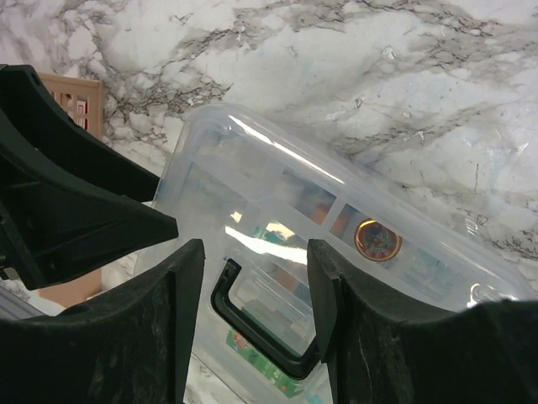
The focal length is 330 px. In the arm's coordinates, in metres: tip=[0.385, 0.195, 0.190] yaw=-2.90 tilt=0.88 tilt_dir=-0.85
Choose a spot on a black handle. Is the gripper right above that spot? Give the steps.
Black handle: at (296, 366)
Where the gripper would land: (295, 226)
Offset right in the image ≈ 0.003 m
Offset up in the image ≈ -0.084 m
Image right, in the arm's axes = (cos(yaw), sin(yaw)) = (cos(-2.90), sin(-2.90)) = (-0.971, -0.239)
Image up, in the arm's axes = (-sin(yaw), cos(yaw)) = (0.239, -0.971)
Move = offset right * image right + offset up * image up = 0.003 * (-0.971, -0.239) + (-0.084) * (0.239, -0.971) = (-0.023, 0.081) m
New position = tip + move = (0.385, 0.195) + (-0.023, 0.081) = (0.362, 0.276) m
Distance to move = sqrt((-0.023)^2 + 0.081^2) = 0.084 m
Lined up (within 0.02 m)? 0.084 >= 0.02, so no
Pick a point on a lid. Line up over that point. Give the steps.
Lid: at (245, 188)
Where the gripper would land: (295, 226)
Offset right in the image ≈ -0.032 m
Offset up in the image ≈ 0.020 m
Image right, in the arm's axes = (cos(yaw), sin(yaw)) = (cos(-2.90), sin(-2.90)) = (-0.971, -0.239)
Image up, in the arm's axes = (-sin(yaw), cos(yaw)) = (0.239, -0.971)
Move = offset right * image right + offset up * image up = -0.032 * (-0.971, -0.239) + 0.020 * (0.239, -0.971) = (0.036, -0.012) m
New position = tip + move = (0.385, 0.195) + (0.036, -0.012) = (0.421, 0.183) m
Distance to move = sqrt(0.036^2 + (-0.012)^2) = 0.038 m
Lined up before moving (within 0.02 m)? 0.038 >= 0.02, so no
